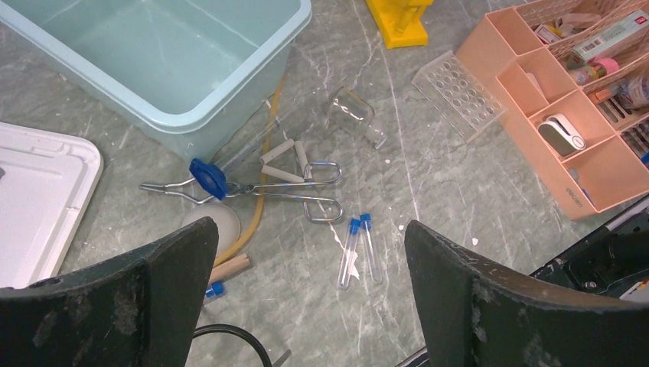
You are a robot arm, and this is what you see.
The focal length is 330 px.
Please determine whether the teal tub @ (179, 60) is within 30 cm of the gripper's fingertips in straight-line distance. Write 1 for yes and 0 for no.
0
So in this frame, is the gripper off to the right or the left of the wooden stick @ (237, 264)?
Right
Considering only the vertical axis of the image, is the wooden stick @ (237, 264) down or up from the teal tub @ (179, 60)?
Down
